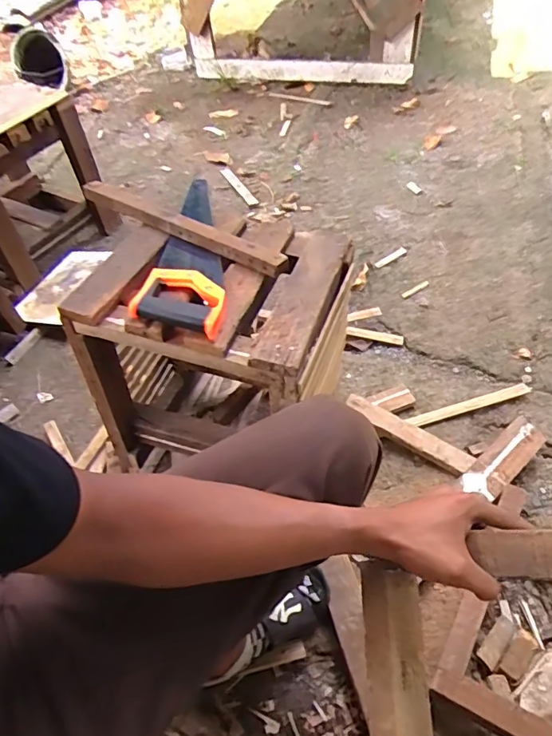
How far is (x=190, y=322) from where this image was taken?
0.64 meters

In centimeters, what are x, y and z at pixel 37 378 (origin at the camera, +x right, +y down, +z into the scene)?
(-57.2, 2.6, 118.9)

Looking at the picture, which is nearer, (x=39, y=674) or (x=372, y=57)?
(x=39, y=674)

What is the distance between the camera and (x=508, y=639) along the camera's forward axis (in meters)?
0.78

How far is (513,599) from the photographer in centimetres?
84.8

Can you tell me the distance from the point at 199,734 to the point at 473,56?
245.9cm

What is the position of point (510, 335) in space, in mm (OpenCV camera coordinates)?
(560, -77, 1180)

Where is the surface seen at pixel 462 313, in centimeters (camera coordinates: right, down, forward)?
(46.5, -13.6, 123.7)

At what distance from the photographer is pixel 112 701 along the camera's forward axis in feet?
1.36

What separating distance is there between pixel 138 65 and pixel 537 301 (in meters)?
2.25

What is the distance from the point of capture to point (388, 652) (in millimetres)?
454

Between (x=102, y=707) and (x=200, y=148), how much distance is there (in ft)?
6.32

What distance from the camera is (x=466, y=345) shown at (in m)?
1.18

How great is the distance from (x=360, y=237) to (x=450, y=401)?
61.7 cm

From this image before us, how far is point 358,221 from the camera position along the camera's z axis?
153.1 cm

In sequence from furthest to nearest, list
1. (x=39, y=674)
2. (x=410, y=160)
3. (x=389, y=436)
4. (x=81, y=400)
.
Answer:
(x=410, y=160), (x=81, y=400), (x=389, y=436), (x=39, y=674)

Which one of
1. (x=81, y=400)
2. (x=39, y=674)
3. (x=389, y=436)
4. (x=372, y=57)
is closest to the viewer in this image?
(x=39, y=674)

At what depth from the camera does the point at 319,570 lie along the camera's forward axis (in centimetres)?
79.7

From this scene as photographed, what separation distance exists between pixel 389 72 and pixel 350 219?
2.786 feet

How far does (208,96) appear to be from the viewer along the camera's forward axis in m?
2.19

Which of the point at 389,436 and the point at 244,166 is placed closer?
the point at 389,436

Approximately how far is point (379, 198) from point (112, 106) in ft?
4.58

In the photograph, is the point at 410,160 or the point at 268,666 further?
the point at 410,160
